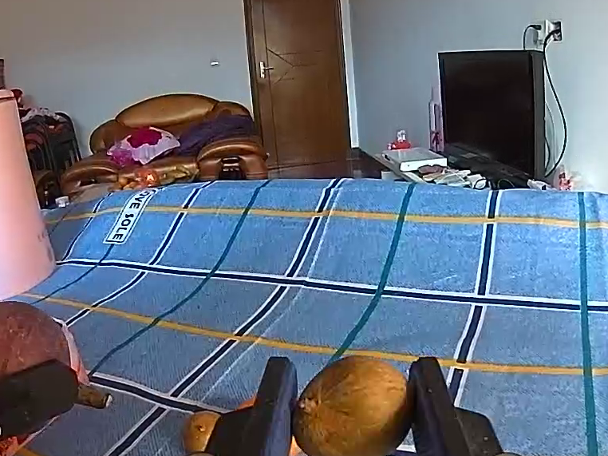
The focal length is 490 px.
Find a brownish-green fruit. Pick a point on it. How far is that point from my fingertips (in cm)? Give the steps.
Where the fingertips would meet: at (351, 380), depth ≈ 12.9 cm
Brownish-green fruit: at (353, 414), depth ≈ 10.0 cm
Ahead = object depth - fingertip depth = 10.0 - 12.9 = -2.9 cm
Right of the fingertips ≈ 0.0 cm
Down from the fingertips ≈ -0.1 cm
Straight-line distance = √(ahead² + right² + down²) = √((-2.9)² + 0.0² + (-0.1)²) = 2.9 cm
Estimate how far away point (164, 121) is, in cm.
359.9
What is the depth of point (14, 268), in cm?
43.2
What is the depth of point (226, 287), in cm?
40.8
